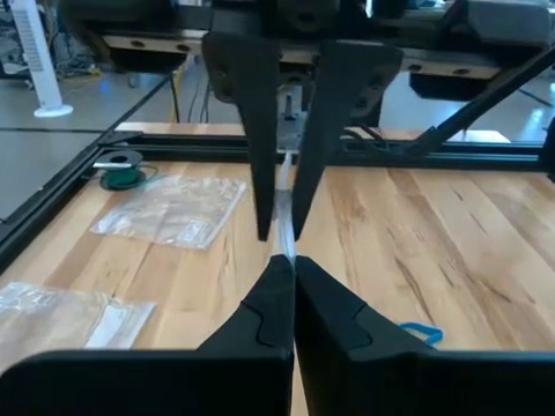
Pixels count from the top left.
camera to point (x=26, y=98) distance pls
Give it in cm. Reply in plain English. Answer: Relative to the camera, point (x=26, y=98) sits at a depth of 328.6 centimeters.
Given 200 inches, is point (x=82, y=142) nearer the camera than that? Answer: Yes.
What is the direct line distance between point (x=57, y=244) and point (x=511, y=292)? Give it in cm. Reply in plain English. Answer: Point (x=511, y=292) lies at a distance from point (x=57, y=244) of about 49.0 centimeters.
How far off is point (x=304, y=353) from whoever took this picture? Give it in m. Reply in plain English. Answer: Along the camera's viewing axis, point (x=304, y=353) is 0.084 meters out.
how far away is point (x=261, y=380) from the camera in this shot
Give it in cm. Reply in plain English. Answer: The camera is separated from point (x=261, y=380) by 3.5 centimeters.
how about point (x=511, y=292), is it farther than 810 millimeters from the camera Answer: No.
